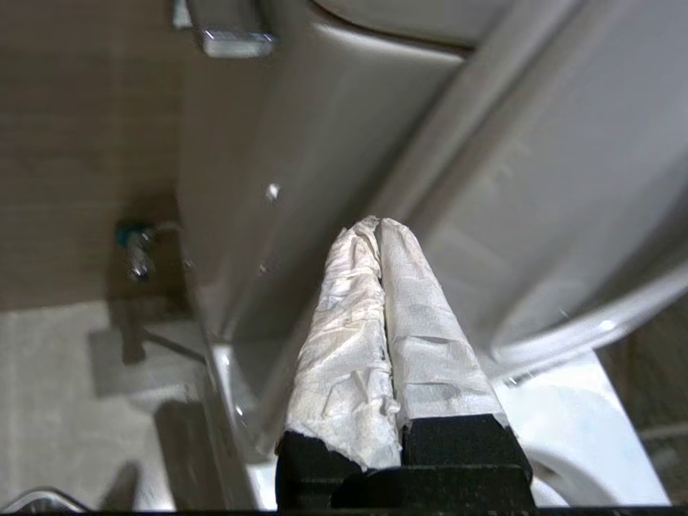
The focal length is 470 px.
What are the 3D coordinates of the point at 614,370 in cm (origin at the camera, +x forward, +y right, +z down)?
(101.7, 58.8, 24.6)

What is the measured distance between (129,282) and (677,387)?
1180 mm

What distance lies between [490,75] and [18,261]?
0.66 meters

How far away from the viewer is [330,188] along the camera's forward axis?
0.20m

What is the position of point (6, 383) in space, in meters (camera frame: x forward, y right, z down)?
(0.661, -0.501, 0.185)

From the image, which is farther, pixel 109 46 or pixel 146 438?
pixel 146 438

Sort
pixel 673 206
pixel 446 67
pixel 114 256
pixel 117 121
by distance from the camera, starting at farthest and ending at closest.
pixel 114 256 > pixel 117 121 > pixel 673 206 > pixel 446 67

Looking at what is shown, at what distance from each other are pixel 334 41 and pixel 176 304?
73.1 centimetres

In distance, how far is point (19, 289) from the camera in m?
0.65

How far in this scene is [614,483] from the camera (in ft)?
1.48

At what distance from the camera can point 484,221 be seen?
17.1cm

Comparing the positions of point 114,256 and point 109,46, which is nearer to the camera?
point 109,46

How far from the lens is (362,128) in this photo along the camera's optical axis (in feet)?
0.58

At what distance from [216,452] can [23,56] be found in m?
0.58

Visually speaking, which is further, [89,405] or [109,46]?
[89,405]

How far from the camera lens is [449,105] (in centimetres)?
15.4

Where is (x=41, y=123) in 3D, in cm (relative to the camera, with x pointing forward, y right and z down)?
(42.4, -28.3, -12.6)

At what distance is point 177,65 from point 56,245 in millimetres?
324

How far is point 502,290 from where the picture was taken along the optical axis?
21.7 cm

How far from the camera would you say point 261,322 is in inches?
13.10

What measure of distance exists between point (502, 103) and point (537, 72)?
1.2cm

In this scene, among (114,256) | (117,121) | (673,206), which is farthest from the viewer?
(114,256)

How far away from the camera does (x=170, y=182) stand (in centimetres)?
55.5
